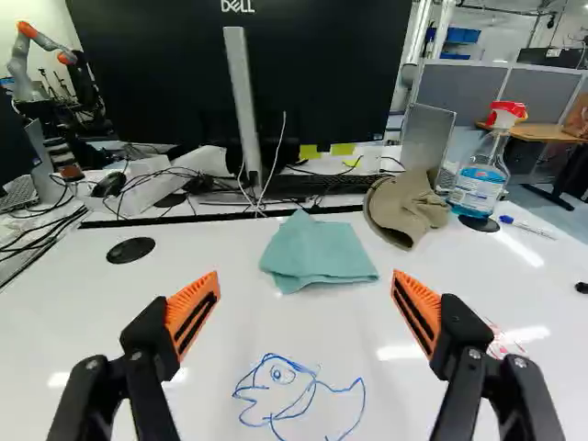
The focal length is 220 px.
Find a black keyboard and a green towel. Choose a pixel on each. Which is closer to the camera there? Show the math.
Black keyboard: pixel (295, 186), depth ≈ 65.6 cm
Green towel: pixel (309, 252), depth ≈ 40.8 cm
Compare the depths: 40.8 < 65.6
Closer to the camera: green towel
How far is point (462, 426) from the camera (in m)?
0.077
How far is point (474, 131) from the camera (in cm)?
207.2
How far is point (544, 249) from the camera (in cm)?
47.0
